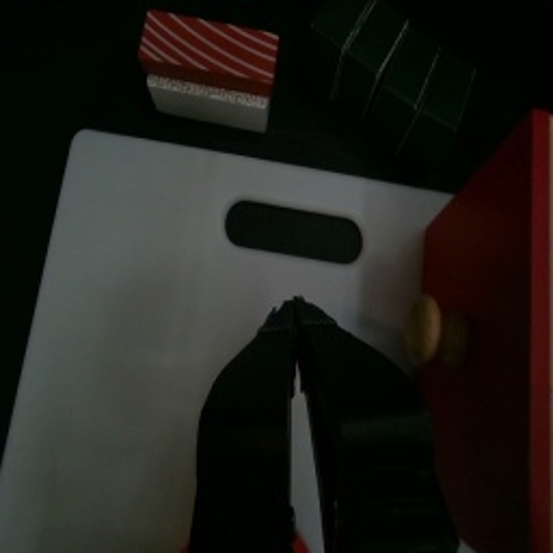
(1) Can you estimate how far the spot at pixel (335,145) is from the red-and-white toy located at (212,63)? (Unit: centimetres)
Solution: 8.9 cm.
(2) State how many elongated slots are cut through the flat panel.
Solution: There is one slot cut through it.
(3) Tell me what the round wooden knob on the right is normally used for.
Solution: It is normally gripped to pull something open, such as a drawer or door.
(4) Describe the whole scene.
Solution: In dim light, a black gripper with its tips close together reaches over a white board with a rounded handle slot. A red and white block with a striped top and a dark green segmented object lie beyond the board. On the right stands a red box-like object with a wooden knob.
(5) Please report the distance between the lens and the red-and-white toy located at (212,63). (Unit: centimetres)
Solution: 20.3 cm.
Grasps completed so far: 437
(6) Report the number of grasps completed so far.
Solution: 437 grasps
